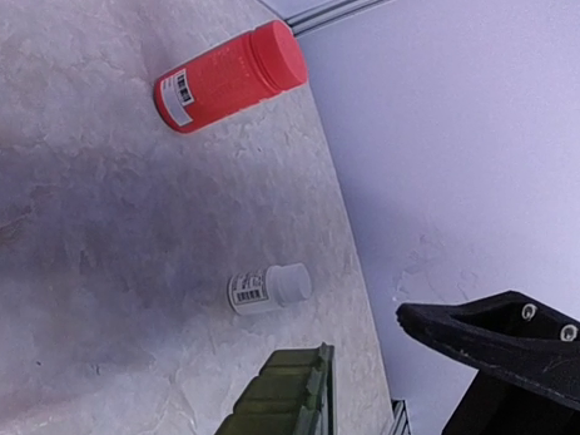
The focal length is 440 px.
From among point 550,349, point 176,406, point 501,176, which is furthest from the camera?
point 501,176

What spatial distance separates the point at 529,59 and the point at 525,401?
2.300 feet

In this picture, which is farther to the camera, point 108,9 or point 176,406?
point 108,9

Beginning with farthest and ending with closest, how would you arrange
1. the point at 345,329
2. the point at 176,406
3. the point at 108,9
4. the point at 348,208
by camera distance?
the point at 348,208 → the point at 345,329 → the point at 108,9 → the point at 176,406

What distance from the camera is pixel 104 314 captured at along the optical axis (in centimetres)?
22.4

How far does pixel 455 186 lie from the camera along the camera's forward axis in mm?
720

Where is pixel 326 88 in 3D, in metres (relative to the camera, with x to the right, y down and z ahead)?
(0.069, -0.239, 0.800)

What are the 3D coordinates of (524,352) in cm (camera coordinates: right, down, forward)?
(6.5, 3.5, 10.6)

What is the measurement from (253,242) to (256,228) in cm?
1.7

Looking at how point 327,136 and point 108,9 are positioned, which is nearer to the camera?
point 108,9

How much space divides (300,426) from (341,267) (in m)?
0.533

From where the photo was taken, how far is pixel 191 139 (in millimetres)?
353

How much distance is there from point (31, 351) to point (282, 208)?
1.094ft

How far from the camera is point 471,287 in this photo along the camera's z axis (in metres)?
0.712

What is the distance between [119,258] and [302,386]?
0.173 metres

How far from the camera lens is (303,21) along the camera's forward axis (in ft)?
2.552

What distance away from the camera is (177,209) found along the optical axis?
312 mm

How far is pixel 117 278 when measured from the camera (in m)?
0.240

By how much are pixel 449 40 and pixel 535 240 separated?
1.215 ft

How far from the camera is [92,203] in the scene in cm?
23.7

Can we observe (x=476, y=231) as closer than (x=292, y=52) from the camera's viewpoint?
No

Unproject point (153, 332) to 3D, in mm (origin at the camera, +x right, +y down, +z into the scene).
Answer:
(-83, 70, 254)

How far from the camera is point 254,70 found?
0.952 feet
